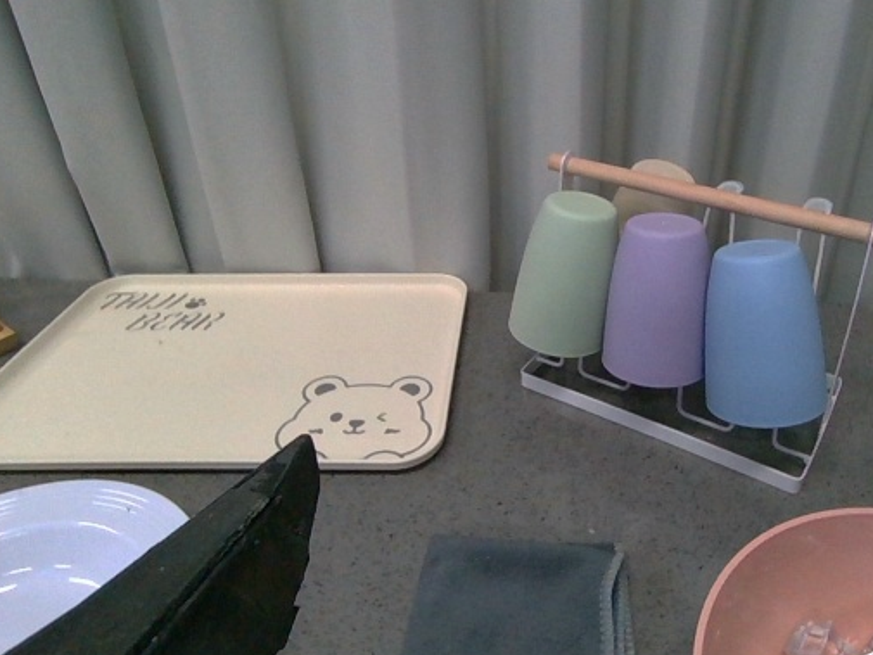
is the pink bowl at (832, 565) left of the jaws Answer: No
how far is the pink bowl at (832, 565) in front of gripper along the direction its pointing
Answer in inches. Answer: Around 5.8 inches to go.
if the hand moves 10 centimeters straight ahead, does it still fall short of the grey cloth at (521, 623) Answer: Yes
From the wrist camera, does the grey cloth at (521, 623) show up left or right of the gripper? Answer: Looks like left.
